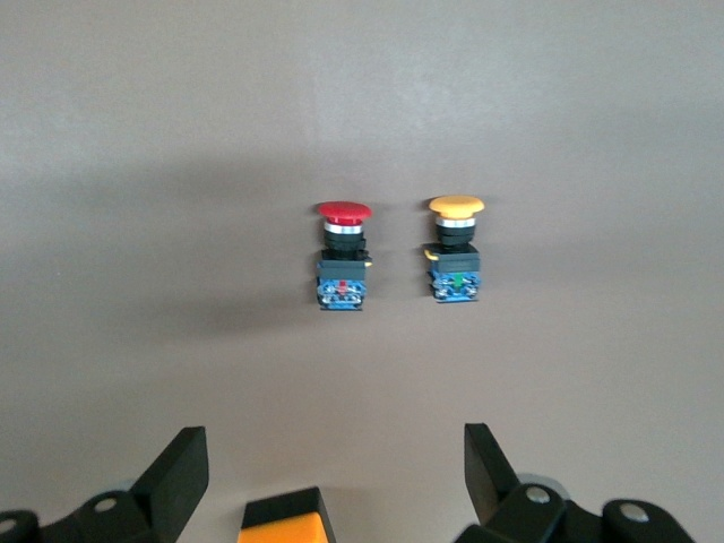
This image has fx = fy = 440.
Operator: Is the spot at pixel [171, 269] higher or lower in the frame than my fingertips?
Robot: In the frame, the spot at pixel [171, 269] appears higher than the fingertips.
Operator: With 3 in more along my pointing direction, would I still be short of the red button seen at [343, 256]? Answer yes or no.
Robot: yes
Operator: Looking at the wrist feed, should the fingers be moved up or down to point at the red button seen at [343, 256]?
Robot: Up from the camera's view.
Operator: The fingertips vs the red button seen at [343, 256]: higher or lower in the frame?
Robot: The fingertips are lower in the frame.
